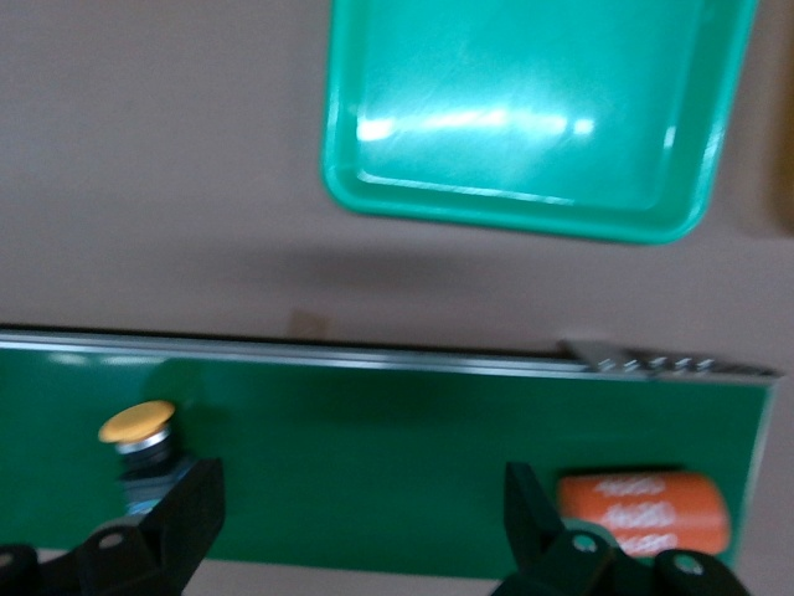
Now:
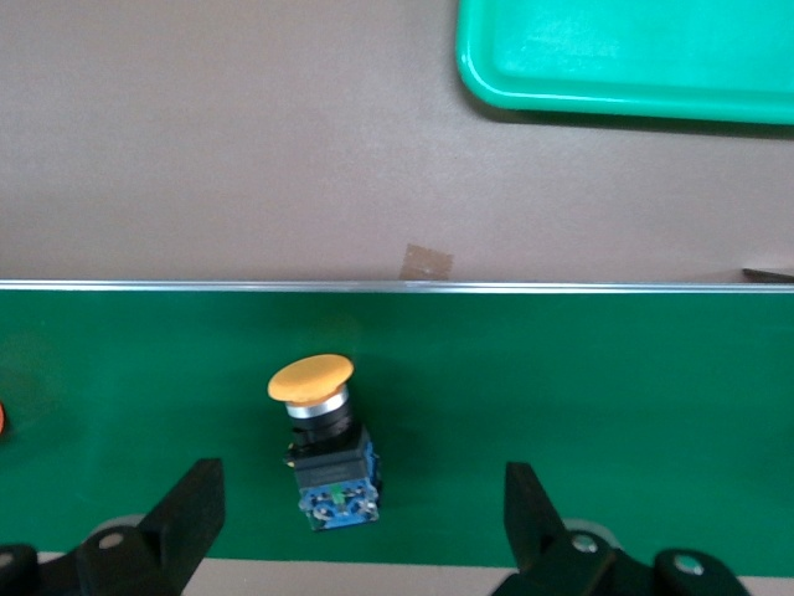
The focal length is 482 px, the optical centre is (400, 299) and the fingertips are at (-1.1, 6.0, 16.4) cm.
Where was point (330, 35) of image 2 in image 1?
[228, 140]
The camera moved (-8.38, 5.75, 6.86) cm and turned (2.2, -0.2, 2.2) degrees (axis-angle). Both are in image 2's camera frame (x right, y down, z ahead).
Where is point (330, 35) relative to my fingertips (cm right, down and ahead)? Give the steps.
Same point in image 1: (228, 140)
Lens distortion: small
With the camera's turn undone = (228, 140) rotated by (-2.2, 0.2, -2.2) degrees = (226, 167)
Disparity in y = 167 − 35 = 132 px
Pixels from centre = 167 − 299 = -132 px
Depth = (focal length × move down − pixels from centre × move ahead) ÷ disparity = (482 × 5.75 − (-132) × 6.86) ÷ 132 = (2771.5 − (-905.52)) ÷ 132 = 3677.02 ÷ 132 = 27.9 cm
Right of the camera ≈ -4.1 cm
Down from the camera ≈ -15.5 cm
From the fingertips = (right, down, depth) − fingertips = (-4.1, -15.5, 27.9) − (-1.1, 6.0, 16.4) = (-3.0, -21.5, 11.5) cm
Is that point where the fingertips would close? no
